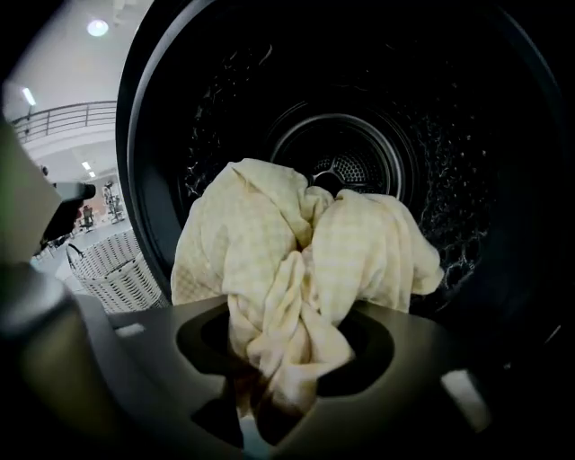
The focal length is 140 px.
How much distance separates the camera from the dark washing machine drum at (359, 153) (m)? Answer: About 0.365 meters.
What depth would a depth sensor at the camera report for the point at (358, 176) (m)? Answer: 0.389 meters or so.
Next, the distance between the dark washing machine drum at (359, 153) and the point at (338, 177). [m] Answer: It comes to 0.104 meters.
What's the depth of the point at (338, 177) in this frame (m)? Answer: 0.414 meters from the camera.
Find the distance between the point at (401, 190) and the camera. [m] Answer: 0.329 meters from the camera.
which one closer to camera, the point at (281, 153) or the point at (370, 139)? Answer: The point at (370, 139) is closer.
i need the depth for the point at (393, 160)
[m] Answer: It's about 0.316 meters away.
